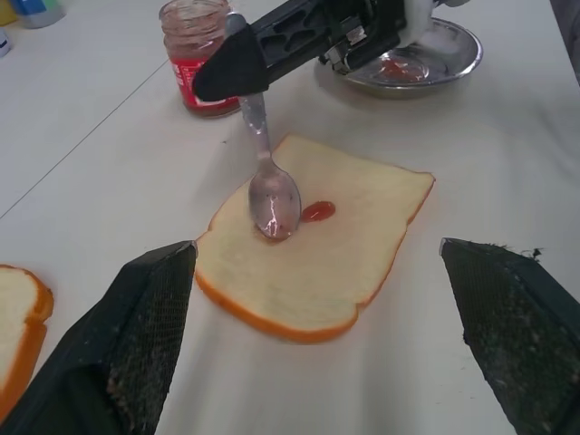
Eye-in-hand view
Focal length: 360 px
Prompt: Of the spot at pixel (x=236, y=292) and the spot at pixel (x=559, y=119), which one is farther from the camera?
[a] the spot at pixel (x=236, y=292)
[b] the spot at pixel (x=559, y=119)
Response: [b] the spot at pixel (x=559, y=119)

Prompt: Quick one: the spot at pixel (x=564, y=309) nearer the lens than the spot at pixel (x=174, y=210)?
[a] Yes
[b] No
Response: [a] Yes

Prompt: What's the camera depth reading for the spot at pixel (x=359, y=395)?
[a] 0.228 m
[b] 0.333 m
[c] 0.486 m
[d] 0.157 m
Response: [d] 0.157 m

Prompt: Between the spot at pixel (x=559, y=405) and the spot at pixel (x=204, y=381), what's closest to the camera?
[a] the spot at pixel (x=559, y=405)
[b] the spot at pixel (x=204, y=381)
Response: [a] the spot at pixel (x=559, y=405)

